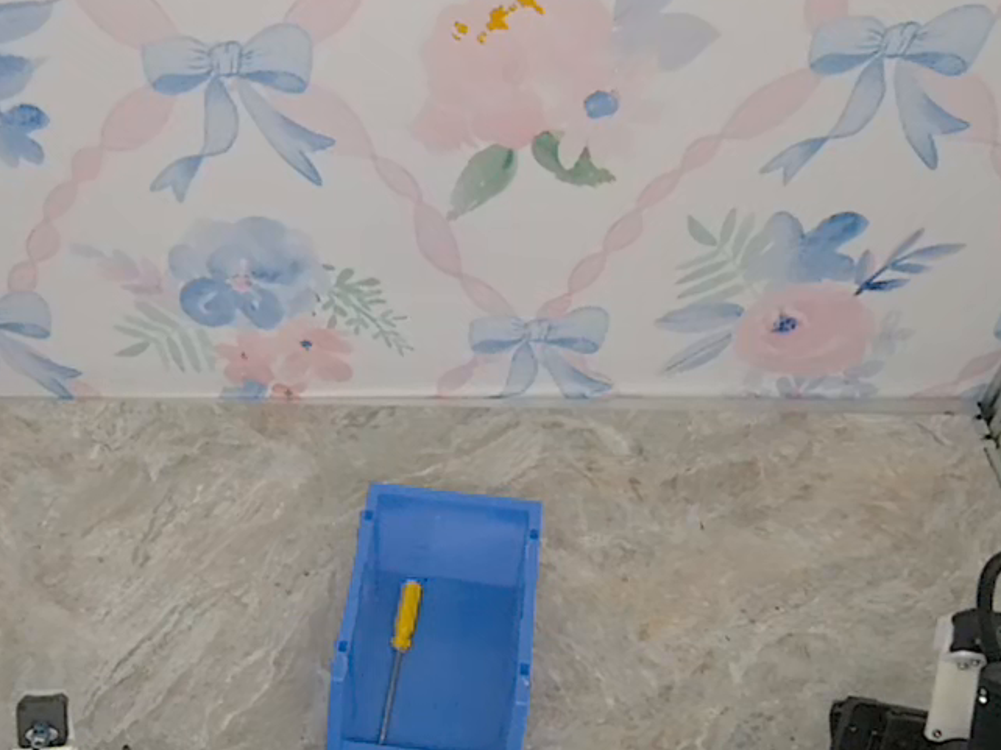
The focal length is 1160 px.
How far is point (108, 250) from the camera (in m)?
1.118
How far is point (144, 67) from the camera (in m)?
0.976
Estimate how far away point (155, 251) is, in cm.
111.7
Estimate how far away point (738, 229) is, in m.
1.098
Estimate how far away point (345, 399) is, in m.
1.238
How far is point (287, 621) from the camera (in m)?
1.061
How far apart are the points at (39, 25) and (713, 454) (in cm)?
74.1
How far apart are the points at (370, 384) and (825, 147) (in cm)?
49.3
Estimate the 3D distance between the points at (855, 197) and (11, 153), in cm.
76.6
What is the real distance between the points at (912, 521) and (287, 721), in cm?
63.4
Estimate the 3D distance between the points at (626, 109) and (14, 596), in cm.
70.0
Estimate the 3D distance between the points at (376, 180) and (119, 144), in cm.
23.0
